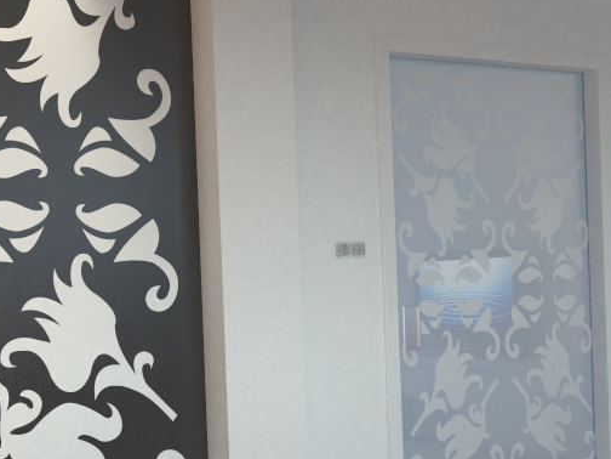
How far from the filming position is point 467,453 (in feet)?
18.6

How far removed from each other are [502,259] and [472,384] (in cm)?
70

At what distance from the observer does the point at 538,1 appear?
6007 mm

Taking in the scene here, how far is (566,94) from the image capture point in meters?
6.21

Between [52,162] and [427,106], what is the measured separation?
2102 millimetres

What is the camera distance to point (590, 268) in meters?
6.23

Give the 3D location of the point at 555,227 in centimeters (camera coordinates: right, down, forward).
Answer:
(138, 0, 611)

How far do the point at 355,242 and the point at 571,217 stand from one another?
1558mm

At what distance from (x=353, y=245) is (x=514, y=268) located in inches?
45.0

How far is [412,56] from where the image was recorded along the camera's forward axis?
5.58m

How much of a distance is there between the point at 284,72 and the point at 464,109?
1327mm

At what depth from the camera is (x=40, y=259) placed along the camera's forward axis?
4.39m

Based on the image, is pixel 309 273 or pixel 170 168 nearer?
pixel 170 168

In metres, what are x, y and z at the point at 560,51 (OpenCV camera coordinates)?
(1.38, -0.96, 6.05)

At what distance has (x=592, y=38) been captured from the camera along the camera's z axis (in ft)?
20.4

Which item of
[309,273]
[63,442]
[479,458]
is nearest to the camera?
[63,442]

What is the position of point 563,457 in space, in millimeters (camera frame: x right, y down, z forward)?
(1431, 1268, 6045)

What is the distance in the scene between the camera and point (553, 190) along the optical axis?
20.1 ft

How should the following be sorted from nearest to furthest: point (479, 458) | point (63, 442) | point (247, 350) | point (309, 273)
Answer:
point (63, 442) < point (247, 350) < point (309, 273) < point (479, 458)

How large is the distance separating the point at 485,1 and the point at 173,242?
2227 mm

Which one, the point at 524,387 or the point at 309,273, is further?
the point at 524,387

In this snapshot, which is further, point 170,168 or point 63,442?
point 170,168

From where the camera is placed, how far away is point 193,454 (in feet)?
15.5
